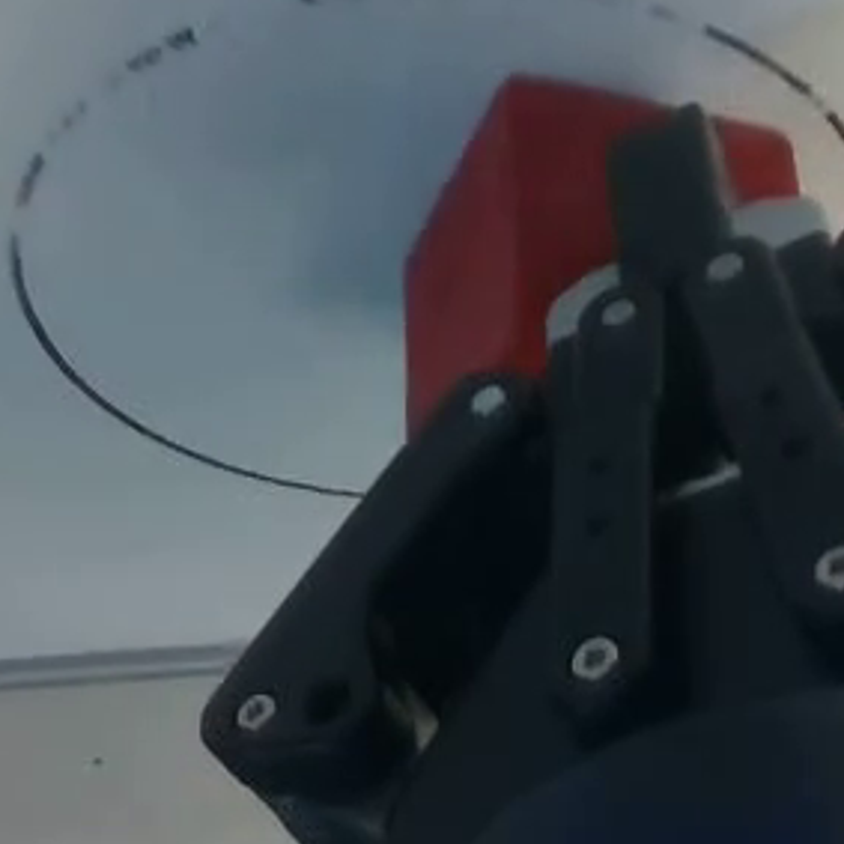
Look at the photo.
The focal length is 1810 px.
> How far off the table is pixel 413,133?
0.0 centimetres
